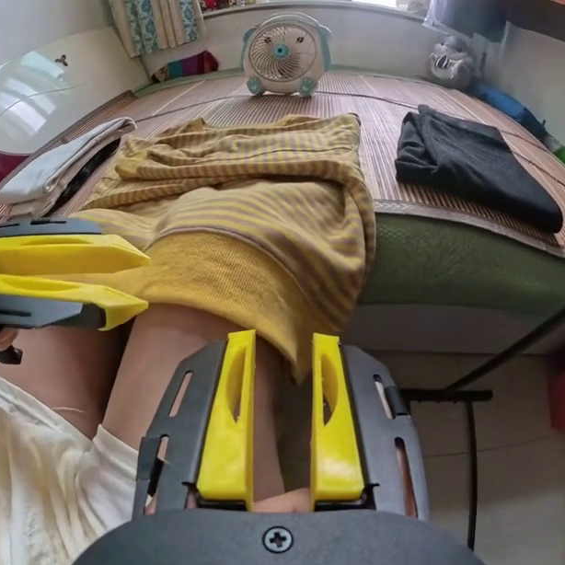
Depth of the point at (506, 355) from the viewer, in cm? 40.6 cm
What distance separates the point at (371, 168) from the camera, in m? 0.472 m
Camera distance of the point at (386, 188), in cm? 42.7 cm
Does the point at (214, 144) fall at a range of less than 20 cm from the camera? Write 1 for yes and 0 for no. 0
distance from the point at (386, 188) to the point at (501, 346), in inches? 29.5 in
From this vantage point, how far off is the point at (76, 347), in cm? 27.1 cm
